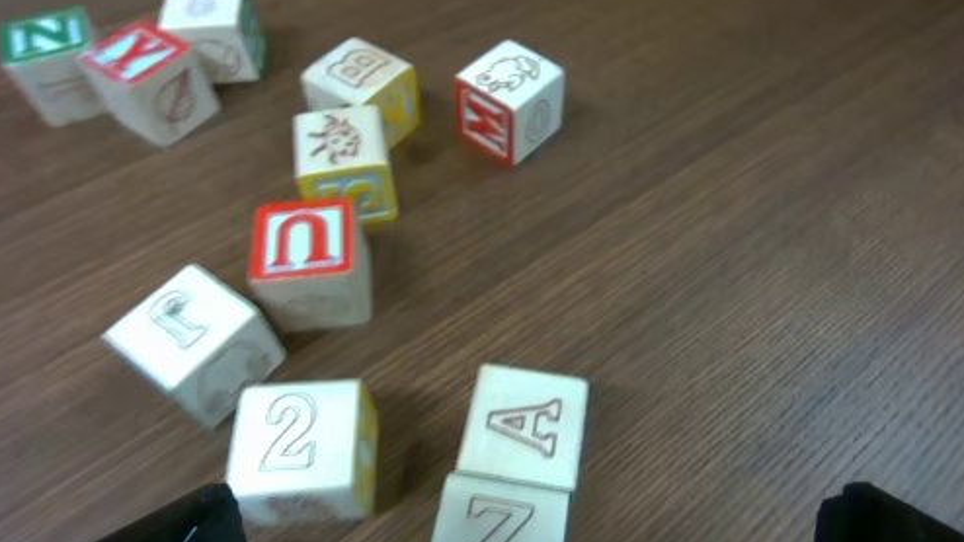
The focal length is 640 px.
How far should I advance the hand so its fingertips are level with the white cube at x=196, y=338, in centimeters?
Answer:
7.8 cm along the approach axis.
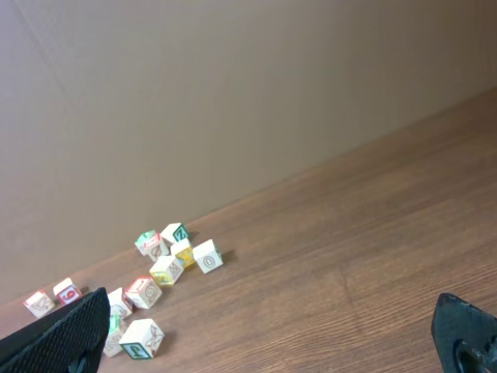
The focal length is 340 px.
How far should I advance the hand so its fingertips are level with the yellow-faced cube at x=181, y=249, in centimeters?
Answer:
34.0 cm along the approach axis.
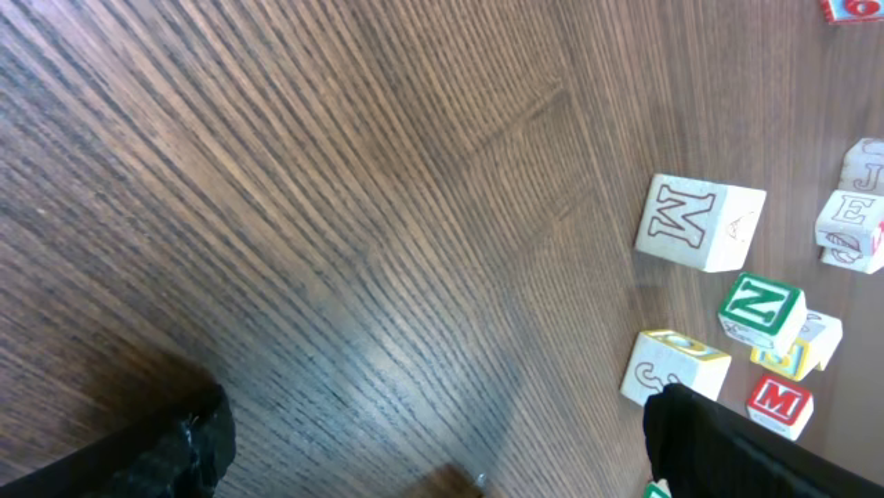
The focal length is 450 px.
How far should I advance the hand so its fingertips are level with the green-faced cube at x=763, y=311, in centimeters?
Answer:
12.4 cm along the approach axis.
